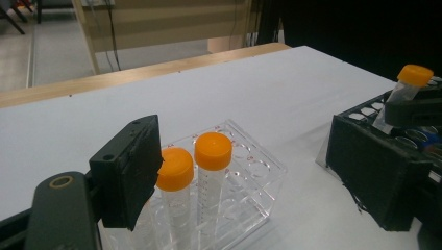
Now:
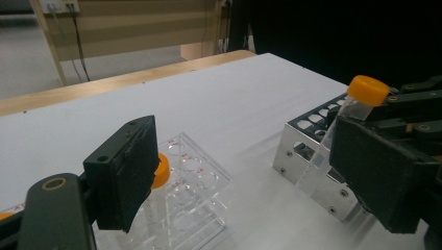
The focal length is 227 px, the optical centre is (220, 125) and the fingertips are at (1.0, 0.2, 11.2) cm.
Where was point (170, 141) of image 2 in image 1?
[216, 127]
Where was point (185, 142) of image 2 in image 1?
[231, 128]
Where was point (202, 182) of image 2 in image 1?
[253, 170]
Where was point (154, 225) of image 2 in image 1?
[207, 210]
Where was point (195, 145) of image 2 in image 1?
[243, 132]
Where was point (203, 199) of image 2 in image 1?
[255, 187]
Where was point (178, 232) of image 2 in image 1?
[226, 221]
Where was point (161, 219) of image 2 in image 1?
[213, 204]
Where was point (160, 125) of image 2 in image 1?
[197, 113]
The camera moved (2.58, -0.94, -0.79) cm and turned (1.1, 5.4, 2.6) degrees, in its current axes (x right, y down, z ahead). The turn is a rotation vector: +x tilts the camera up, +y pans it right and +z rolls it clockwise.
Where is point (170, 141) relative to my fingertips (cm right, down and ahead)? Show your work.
In image 1: (216, 127)
Lens distortion: small
With the camera's turn undone = (216, 127) rotated by (-1.1, -5.4, -2.6) degrees = (195, 132)
Shift in x = 195 - 170 = 25 px
Pixels from centre = 195 - 220 = -25 px
Depth = (focal length * move right - pixels from centre * move ahead) / shift = (227 * 2.58 - (-25) * (-0.79)) / 25 = (585.66 - 19.75) / 25 = 565.91 / 25 = 22.6 cm
Right of the camera = (x - centre x) * depth / focal length = (170 - 220) * 22.6 / 227 = -5.0 cm
Down from the camera = (y - centre y) * depth / focal length = (141 - 125) * 22.6 / 227 = 1.6 cm
From the fingertips = (right, down, depth) - fingertips = (-5.0, 1.6, 22.6) - (1.0, 0.2, 11.2) = (-6.0, 1.4, 11.4) cm
Between the fingers? no
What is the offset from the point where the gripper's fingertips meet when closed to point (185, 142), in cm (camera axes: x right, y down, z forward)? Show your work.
In image 1: (231, 128)
Lens distortion: small
With the camera's turn undone = (231, 128) rotated by (-1.1, -5.4, -2.6) degrees = (210, 132)
Shift in x = 210 - 185 = 25 px
Pixels from centre = 210 - 220 = -10 px
Depth = (focal length * move right - pixels from centre * move ahead) / shift = (227 * 2.58 - (-10) * (-0.79)) / 25 = (585.66 - 7.9) / 25 = 577.76 / 25 = 23.1 cm
Right of the camera = (x - centre x) * depth / focal length = (185 - 220) * 23.1 / 227 = -3.6 cm
Down from the camera = (y - centre y) * depth / focal length = (142 - 125) * 23.1 / 227 = 1.7 cm
From the fingertips = (right, down, depth) - fingertips = (-3.6, 1.7, 23.1) - (1.0, 0.2, 11.2) = (-4.6, 1.5, 11.9) cm
Between the fingers? no
